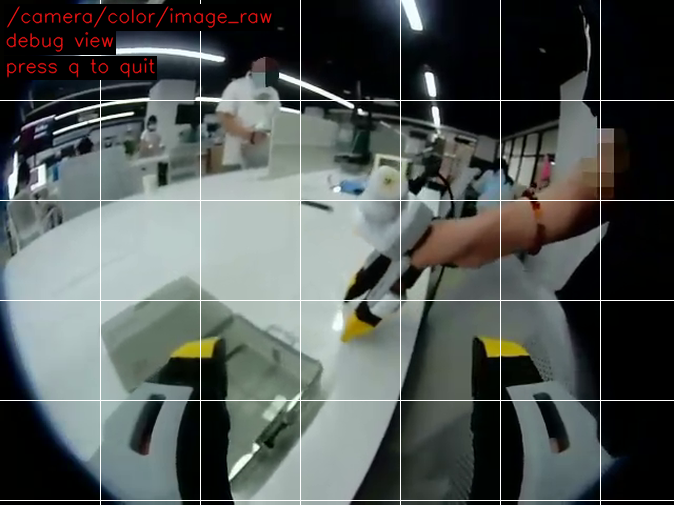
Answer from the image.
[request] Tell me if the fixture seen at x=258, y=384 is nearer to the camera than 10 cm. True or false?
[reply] false
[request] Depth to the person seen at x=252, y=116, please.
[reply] 120.5 cm
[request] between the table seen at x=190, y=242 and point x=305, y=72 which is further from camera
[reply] point x=305, y=72
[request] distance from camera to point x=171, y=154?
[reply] 202.8 cm
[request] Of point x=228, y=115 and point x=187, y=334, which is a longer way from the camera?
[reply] point x=228, y=115
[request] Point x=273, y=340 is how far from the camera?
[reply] 20.2 cm
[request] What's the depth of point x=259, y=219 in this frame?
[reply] 58.1 cm
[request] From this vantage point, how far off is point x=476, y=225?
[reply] 19.2 cm
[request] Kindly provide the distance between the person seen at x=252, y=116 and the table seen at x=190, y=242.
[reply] 119.1 cm
